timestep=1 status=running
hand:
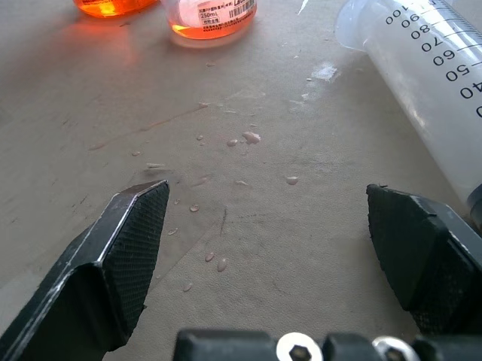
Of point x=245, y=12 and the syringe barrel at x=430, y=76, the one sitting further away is point x=245, y=12.
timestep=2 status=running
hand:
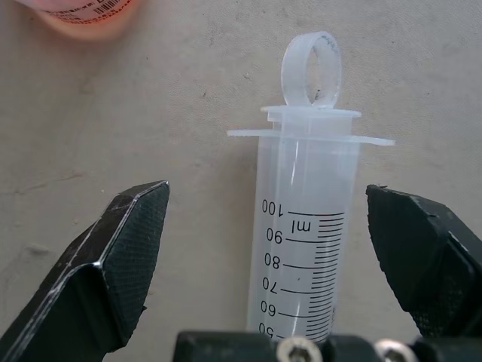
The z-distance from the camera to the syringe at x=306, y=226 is 0.111 m.
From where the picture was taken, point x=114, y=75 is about 0.139 m away.
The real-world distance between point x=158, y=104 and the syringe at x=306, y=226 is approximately 0.087 m.
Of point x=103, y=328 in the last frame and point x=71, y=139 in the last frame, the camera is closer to point x=103, y=328 in the last frame.
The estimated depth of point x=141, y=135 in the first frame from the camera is 0.147 m.
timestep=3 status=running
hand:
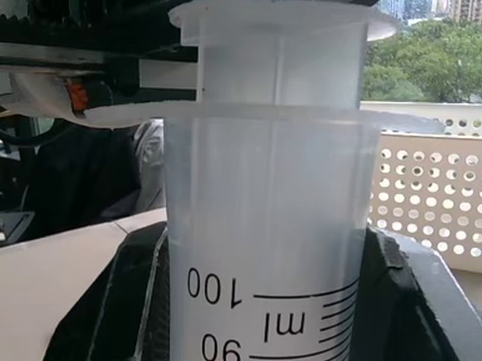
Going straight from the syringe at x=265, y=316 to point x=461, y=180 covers 0.381 m.
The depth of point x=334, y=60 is 0.075 m.
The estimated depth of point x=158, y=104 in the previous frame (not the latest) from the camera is 0.140 m.
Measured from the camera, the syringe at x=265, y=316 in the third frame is 0.076 m away.
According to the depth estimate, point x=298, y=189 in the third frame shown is 0.074 m from the camera.
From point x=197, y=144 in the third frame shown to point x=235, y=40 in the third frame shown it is 0.016 m.
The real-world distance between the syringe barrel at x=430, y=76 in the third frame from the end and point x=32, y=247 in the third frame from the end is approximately 0.168 m.
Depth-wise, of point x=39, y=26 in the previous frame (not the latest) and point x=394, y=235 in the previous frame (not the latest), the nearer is point x=394, y=235 in the previous frame (not the latest).
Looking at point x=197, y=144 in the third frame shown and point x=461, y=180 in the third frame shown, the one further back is point x=461, y=180 in the third frame shown.
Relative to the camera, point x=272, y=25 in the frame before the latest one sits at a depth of 0.135 m.
